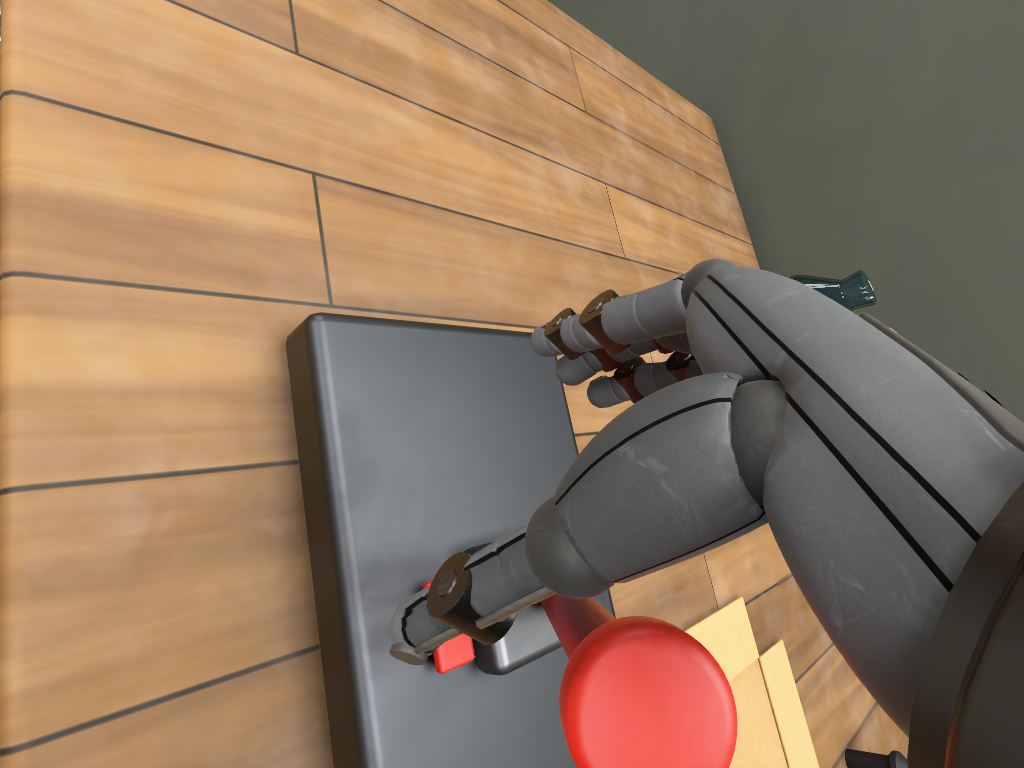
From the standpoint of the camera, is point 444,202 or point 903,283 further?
point 903,283

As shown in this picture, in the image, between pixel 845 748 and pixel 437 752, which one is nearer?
pixel 437 752

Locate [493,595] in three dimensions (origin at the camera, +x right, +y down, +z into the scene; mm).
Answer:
(-4, 41, 104)

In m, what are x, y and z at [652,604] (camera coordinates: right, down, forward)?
(0.112, 0.176, 0.431)

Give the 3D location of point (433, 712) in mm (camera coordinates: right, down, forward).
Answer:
(-36, 150, 246)

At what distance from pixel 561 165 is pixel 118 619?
49.2 centimetres

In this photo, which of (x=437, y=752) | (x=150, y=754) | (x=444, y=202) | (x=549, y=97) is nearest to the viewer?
(x=150, y=754)

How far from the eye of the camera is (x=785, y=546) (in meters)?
0.068

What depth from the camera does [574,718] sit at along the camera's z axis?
108 millimetres

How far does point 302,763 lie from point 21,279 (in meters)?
0.241

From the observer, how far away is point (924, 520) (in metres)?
0.053

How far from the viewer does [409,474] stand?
274 mm

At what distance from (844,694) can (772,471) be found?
0.716 meters

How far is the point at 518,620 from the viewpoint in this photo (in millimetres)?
265

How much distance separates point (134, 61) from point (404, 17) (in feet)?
0.763

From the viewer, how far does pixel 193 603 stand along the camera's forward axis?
232mm

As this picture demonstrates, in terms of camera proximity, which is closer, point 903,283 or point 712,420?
point 712,420

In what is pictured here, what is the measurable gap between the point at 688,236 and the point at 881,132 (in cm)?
30.4

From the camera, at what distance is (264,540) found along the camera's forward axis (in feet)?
0.844

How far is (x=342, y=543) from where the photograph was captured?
9.57 inches

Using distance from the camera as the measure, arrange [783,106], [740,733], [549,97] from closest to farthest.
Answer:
1. [740,733]
2. [549,97]
3. [783,106]

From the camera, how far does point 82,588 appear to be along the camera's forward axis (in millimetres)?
209

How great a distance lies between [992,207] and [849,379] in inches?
31.45
